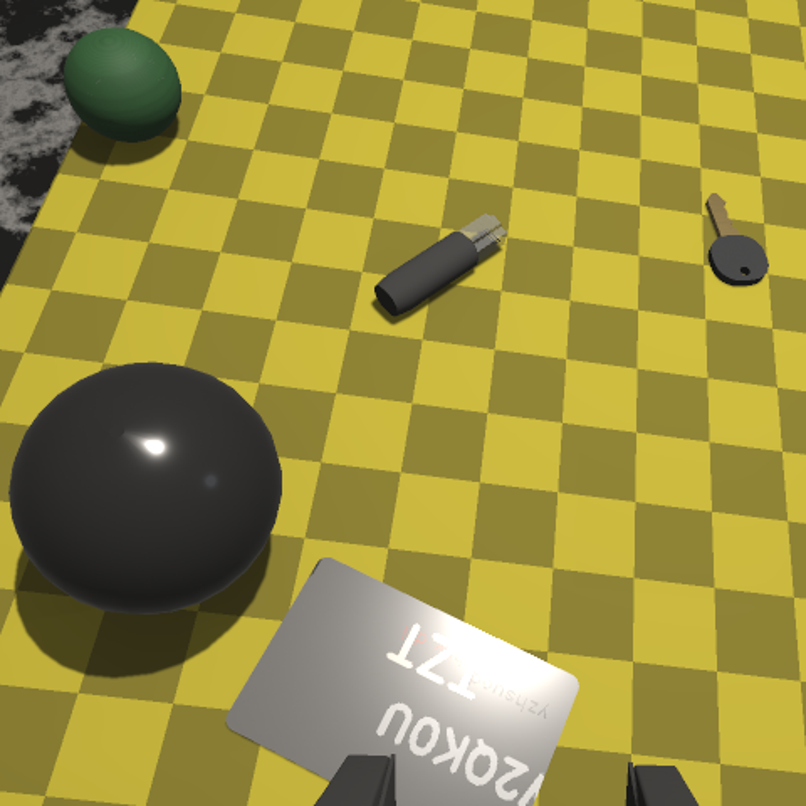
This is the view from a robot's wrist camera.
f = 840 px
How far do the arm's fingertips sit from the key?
25.3 centimetres.
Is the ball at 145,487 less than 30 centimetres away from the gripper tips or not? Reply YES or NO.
YES.
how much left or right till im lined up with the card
Left by 3.2 centimetres.
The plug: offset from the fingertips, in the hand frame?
Left by 2.9 centimetres, up by 5.7 centimetres, forward by 19.6 centimetres.
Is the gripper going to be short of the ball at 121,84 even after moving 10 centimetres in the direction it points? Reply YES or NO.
YES.
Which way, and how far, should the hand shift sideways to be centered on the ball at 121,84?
Left by 14.0 centimetres.
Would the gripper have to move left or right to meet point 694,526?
Right.
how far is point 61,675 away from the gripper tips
16.8 centimetres.
